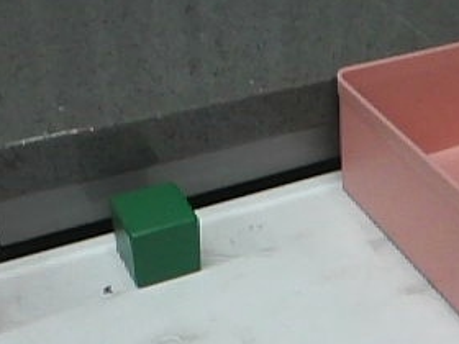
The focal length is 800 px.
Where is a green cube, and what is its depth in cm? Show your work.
Location: (154, 220)
Edges: (146, 189), (168, 278)
Apparent size = √((168 − 146)² + (278 − 189)²) = 92 px
Real size ≈ 6.5 cm
Distance = focal length × real size ÷ apparent size = 800 × 6.5 ÷ 92 = 56.5 cm
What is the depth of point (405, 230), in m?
0.59
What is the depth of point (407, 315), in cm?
56.5
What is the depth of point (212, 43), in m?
0.65
